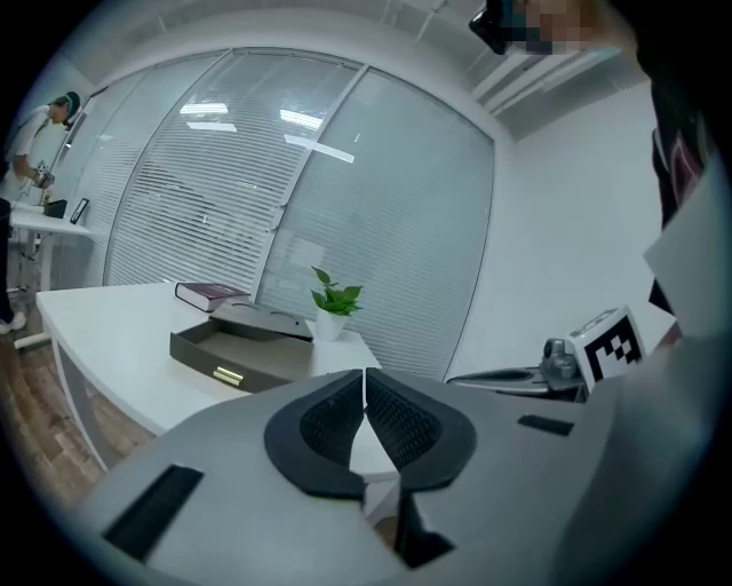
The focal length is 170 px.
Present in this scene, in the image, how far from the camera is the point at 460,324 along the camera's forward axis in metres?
0.924

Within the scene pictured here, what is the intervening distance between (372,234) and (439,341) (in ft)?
2.215

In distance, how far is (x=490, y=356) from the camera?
761 mm

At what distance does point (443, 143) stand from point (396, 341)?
119.2 cm

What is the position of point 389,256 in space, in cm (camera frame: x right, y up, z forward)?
(11.1, 15.4, 77.7)

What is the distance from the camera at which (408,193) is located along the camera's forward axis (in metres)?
0.776

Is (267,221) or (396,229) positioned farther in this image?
(396,229)

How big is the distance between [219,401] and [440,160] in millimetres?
1270

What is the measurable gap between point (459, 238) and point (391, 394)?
1.005 meters

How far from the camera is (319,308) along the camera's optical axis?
537 mm

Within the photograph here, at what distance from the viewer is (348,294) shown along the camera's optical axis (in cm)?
59.3

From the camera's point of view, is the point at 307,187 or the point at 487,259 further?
the point at 487,259

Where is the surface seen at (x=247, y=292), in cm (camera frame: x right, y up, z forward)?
(-48.2, -0.8, 62.9)

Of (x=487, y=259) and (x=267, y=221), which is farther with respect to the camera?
(x=487, y=259)

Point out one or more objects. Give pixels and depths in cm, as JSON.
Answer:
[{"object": "box", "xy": [240, 355], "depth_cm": 27.8}]

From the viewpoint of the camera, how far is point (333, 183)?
0.684 metres

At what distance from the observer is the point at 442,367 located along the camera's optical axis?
0.918m

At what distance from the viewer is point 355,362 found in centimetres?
44.9
